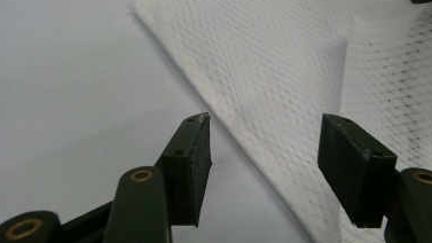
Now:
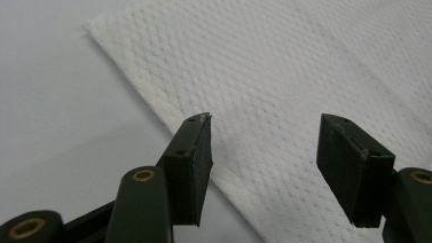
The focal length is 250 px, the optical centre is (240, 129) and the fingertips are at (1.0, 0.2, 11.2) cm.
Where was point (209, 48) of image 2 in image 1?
[232, 32]
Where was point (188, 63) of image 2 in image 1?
[215, 42]
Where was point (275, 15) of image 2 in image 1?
[289, 11]
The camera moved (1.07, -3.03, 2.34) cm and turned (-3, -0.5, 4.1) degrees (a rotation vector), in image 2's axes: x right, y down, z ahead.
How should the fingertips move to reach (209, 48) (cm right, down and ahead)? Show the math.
Same point in image 1: (232, 32)
Lens distortion: small
Corrected for the turn = (232, 32) rotated by (3, 0.5, -4.1) degrees = (226, 17)
Parallax in y = 17 - 48 = -31 px
Pixels from centre = 17 - 129 = -112 px
Depth = (focal length * move down - pixels from centre * move ahead) / parallax = (250 * (-3.03) - (-112) * 2.34) / (-31) = (-757.5 - (-262.08)) / (-31) = -495.42 / (-31) = 16.0 cm
Right of the camera = (x - centre x) * depth / focal length = (209 - 240) * 16.0 / 250 = -2.0 cm
Down from the camera = (y - centre y) * depth / focal length = (48 - 129) * 16.0 / 250 = -5.2 cm
From the fingertips = (right, down, depth) - fingertips = (-2.0, -5.2, 16.0) - (1.0, 0.2, 11.2) = (-3.0, -5.4, 4.8) cm
Is that point where the fingertips would close? no
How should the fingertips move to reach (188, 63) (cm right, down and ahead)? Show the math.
Same point in image 1: (215, 42)
Lens distortion: small
Corrected for the turn = (215, 42) rotated by (3, 0.5, -4.1) degrees = (210, 29)
Parallax in y = 29 - 63 = -34 px
Pixels from centre = 29 - 129 = -100 px
Depth = (focal length * move down - pixels from centre * move ahead) / parallax = (250 * (-3.03) - (-100) * 2.34) / (-34) = (-757.5 - (-234)) / (-34) = -523.5 / (-34) = 15.4 cm
Right of the camera = (x - centre x) * depth / focal length = (188 - 240) * 15.4 / 250 = -3.2 cm
Down from the camera = (y - centre y) * depth / focal length = (63 - 129) * 15.4 / 250 = -4.1 cm
From the fingertips = (right, down, depth) - fingertips = (-3.2, -4.1, 15.4) - (1.0, 0.2, 11.2) = (-4.2, -4.3, 4.2) cm
Is that point where the fingertips would close? no
